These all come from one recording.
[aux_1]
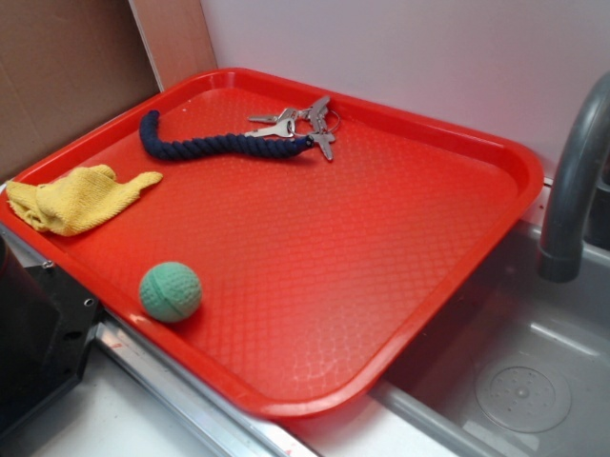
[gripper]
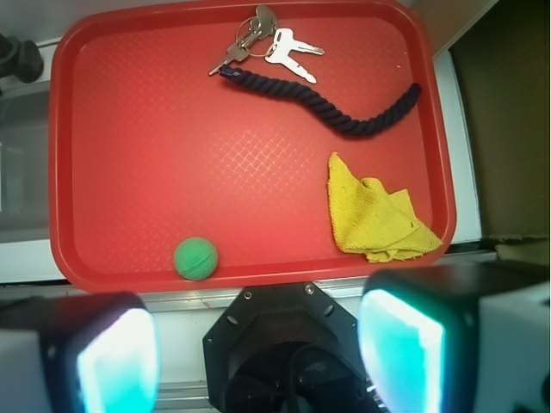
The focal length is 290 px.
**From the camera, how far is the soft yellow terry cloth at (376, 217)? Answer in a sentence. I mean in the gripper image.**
The distance from the camera to the soft yellow terry cloth at (376, 217) comes out to 10.6 inches.

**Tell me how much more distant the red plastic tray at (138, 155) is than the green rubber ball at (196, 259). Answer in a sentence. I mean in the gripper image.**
How much farther the red plastic tray at (138, 155) is than the green rubber ball at (196, 259) from the camera: 1.6 inches.

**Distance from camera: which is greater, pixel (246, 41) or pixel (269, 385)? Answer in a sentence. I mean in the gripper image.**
Of the pair pixel (246, 41) and pixel (269, 385), the one farther out is pixel (246, 41).

